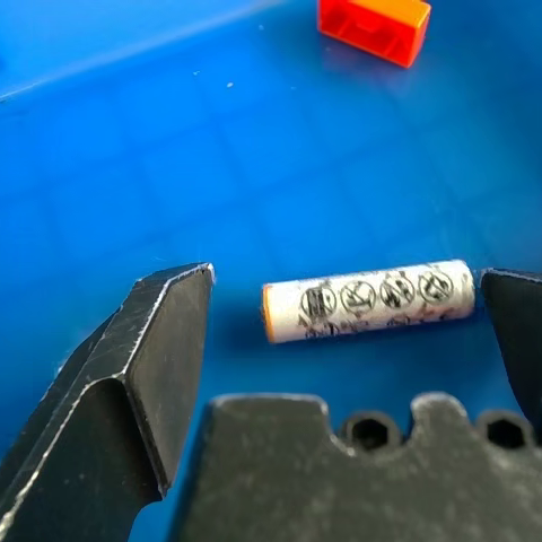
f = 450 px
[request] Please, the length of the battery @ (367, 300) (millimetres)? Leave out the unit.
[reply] 49
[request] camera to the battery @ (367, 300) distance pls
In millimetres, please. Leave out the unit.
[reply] 101
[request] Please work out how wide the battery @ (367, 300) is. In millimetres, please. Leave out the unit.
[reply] 14
